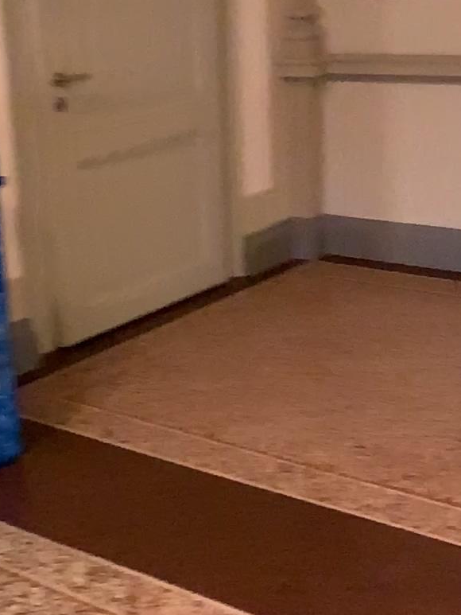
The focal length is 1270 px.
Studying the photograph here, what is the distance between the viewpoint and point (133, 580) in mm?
3036

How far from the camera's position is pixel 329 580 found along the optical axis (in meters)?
3.02

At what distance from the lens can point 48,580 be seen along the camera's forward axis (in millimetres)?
3044

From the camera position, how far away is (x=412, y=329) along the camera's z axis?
4.71 m

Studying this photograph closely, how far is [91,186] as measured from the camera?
4.77m

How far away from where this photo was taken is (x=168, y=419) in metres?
3.97

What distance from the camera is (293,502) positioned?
3411mm
